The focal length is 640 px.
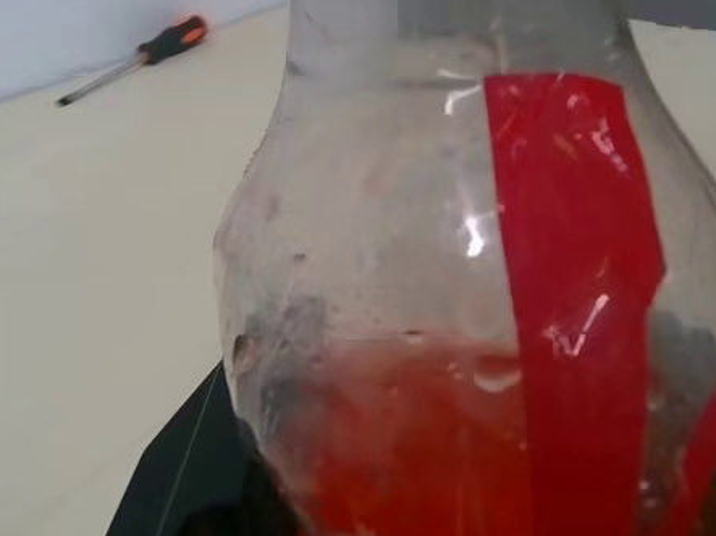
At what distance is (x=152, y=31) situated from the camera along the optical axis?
61.1 cm

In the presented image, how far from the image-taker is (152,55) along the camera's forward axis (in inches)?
22.88

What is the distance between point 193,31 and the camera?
2.053 ft

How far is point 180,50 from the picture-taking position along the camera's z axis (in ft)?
1.984

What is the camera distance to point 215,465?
0.066 meters

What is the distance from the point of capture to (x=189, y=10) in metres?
0.638

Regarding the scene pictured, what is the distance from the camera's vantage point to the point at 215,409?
0.242ft

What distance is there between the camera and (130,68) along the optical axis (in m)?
0.563
